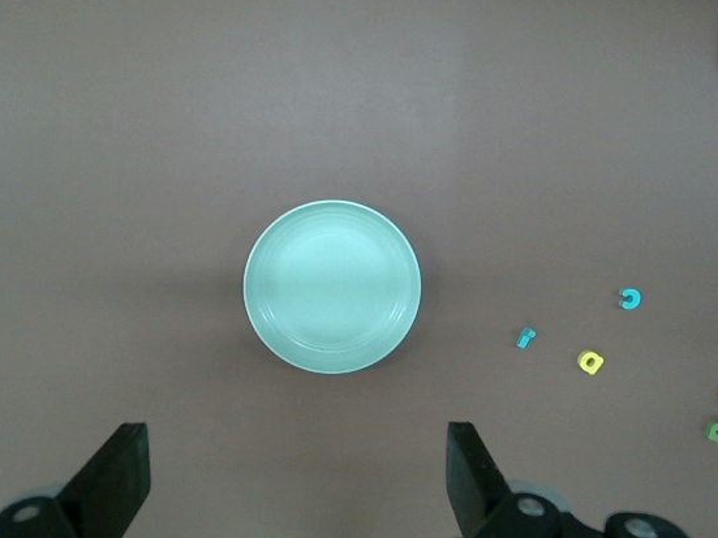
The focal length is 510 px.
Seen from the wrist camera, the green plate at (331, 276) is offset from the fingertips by 1.0 centimetres right.
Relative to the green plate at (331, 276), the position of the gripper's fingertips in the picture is lower.
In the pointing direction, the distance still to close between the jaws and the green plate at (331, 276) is 42.2 centimetres.
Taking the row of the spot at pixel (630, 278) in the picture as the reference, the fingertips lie below it.
